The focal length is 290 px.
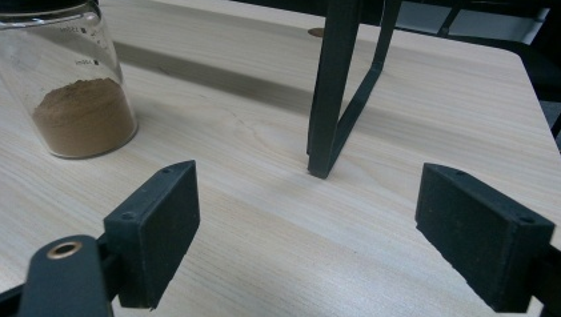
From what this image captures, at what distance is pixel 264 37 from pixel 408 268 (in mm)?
217

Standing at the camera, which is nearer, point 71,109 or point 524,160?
point 71,109

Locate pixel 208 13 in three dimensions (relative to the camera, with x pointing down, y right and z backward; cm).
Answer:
(-15.1, -7.5, -30.1)

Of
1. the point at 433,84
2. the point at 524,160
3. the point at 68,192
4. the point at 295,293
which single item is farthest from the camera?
the point at 433,84

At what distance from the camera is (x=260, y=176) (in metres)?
0.111

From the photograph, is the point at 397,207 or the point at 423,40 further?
the point at 423,40

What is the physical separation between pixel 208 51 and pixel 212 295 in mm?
184

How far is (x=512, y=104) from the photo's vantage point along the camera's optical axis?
0.167 m

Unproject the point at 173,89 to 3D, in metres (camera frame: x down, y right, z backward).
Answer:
(-0.039, -0.060, -0.163)

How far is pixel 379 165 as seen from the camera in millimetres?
119

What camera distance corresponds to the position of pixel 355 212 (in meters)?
0.099

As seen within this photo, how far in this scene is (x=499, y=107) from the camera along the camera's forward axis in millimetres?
164

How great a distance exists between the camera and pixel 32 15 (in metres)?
0.084

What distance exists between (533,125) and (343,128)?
10.3 cm

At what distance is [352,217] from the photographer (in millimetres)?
97

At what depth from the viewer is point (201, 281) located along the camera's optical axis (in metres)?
0.077

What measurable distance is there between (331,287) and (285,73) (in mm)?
143
